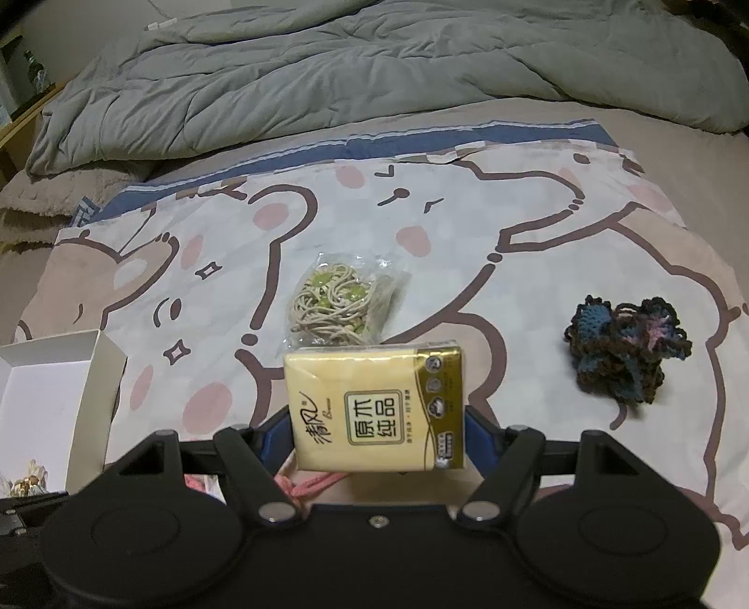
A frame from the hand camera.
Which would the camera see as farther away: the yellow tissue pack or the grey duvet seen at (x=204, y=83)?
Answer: The grey duvet.
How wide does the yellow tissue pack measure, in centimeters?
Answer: 6.2cm.
